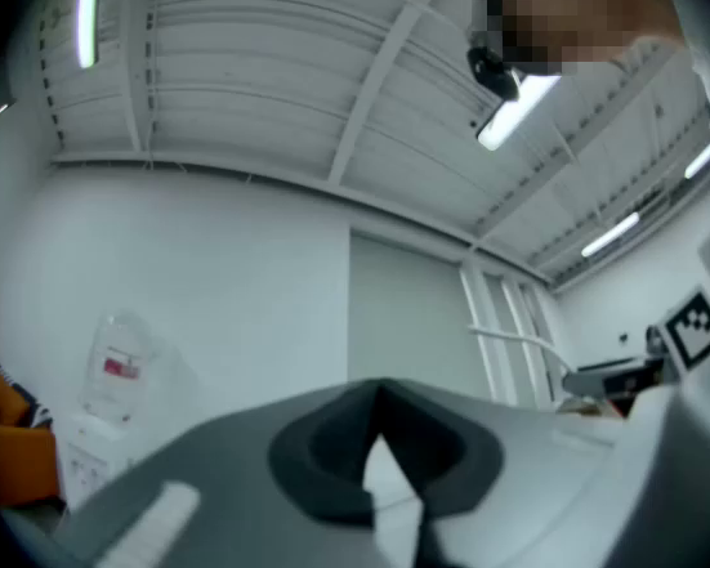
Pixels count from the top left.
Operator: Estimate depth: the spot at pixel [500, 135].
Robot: 0.93 m
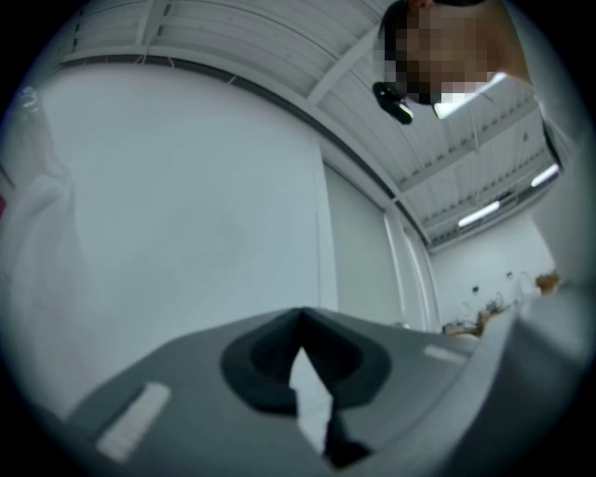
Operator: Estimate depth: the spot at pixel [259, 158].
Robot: 0.56 m
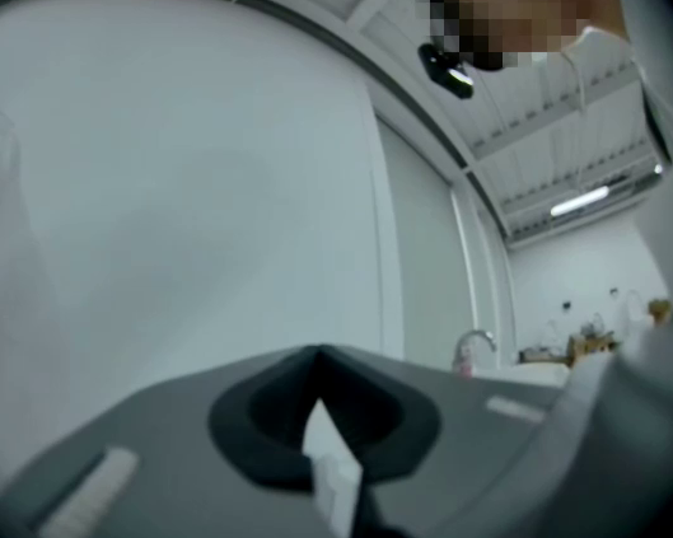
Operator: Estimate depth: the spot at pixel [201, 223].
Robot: 0.25 m
